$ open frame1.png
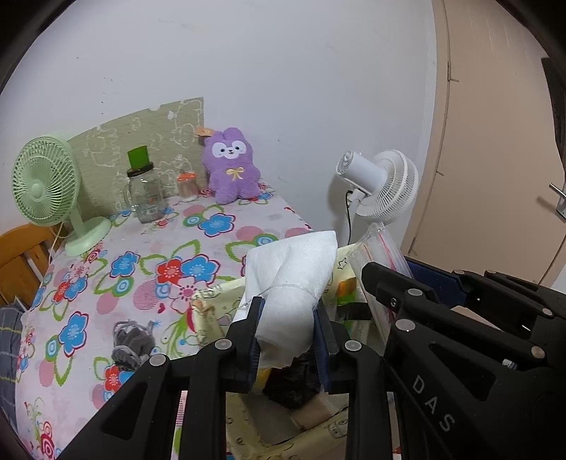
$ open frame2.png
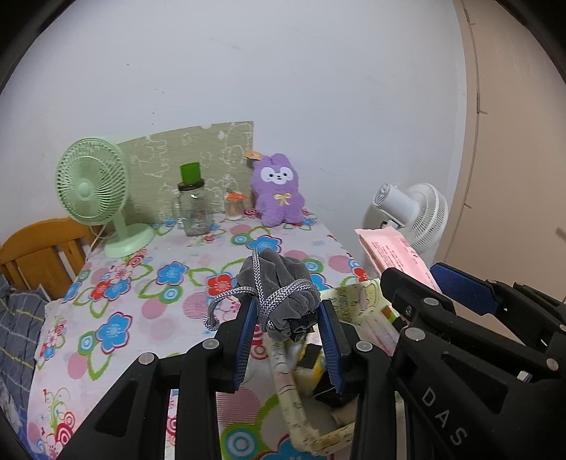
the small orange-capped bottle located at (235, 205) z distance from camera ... 604 mm.
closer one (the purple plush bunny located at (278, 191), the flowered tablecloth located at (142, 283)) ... The flowered tablecloth.
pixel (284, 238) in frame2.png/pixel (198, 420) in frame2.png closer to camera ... Pixel (198, 420) in frame2.png.
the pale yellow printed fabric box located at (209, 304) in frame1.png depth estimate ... 186 mm.
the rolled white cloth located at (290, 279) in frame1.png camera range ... 106 mm.
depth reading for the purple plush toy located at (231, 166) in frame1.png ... 511 mm.
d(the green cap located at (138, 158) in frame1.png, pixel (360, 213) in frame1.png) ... 697 mm.
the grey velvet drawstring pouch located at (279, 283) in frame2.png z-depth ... 128 mm.
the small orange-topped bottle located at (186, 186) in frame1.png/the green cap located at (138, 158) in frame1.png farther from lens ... The small orange-topped bottle.
